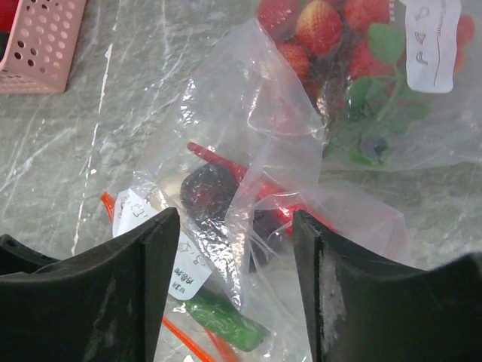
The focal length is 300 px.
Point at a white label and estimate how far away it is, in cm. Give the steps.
Position in the image: (431, 19)
Opposite edges: (407, 46), (456, 46)
Size in pixels = 456 - 407 = 49 px
Physical size: about 3.3 cm
Depth = focal length * physical size / size in pixels = 300 * 3.3 / 49 = 20.2 cm
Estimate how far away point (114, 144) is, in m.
0.36
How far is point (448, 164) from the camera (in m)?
0.24
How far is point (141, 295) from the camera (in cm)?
9.7
